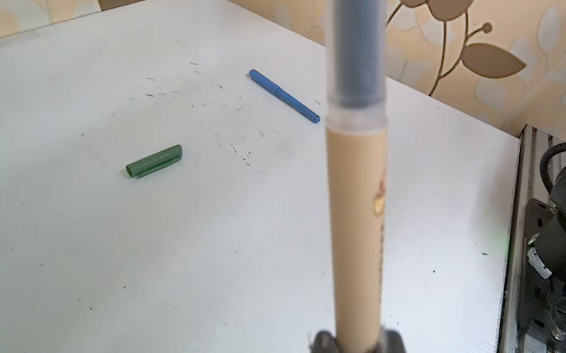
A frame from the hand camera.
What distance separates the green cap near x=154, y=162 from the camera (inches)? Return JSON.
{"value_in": 17.0}
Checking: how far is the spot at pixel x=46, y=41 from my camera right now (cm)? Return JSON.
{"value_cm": 58.5}
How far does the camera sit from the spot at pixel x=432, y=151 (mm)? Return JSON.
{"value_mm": 515}
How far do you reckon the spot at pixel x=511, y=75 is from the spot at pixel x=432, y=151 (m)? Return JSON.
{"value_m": 0.236}
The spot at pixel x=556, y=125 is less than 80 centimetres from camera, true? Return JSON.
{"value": true}
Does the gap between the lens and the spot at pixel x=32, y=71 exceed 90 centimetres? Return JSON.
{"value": false}
